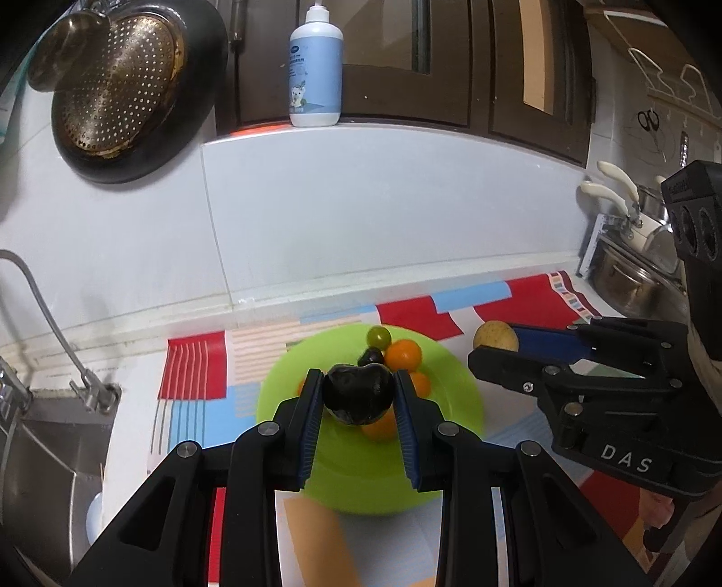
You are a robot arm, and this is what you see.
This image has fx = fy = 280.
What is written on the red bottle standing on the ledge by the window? The bottle is light blue, not red.
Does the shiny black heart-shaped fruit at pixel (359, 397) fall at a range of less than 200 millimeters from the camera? Yes
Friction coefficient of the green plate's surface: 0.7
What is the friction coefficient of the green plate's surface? The green plate's surface has a friction coefficient of 0.7.
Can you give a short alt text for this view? A black gripper holds a shiny dark fruit over a green plate of small round produce in a kitchen.
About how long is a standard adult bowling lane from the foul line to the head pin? About 18 metres (60 feet)
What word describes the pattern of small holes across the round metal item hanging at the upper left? Perforated
